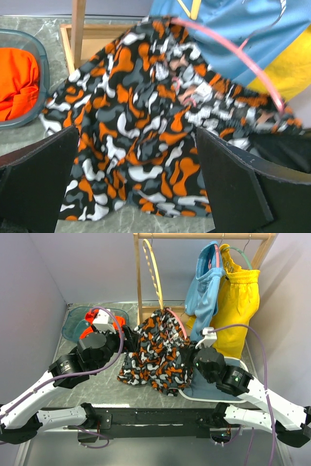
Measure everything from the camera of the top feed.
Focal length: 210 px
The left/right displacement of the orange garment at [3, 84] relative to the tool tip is 29.4 centimeters left.
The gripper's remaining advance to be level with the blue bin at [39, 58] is 31.7 centimeters.
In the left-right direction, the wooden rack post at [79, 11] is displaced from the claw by 12.8 centimeters left.
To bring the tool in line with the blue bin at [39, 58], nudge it left.
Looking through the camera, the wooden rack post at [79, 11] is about 40.3 centimeters away.
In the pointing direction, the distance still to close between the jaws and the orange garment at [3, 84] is 22.3 centimeters.
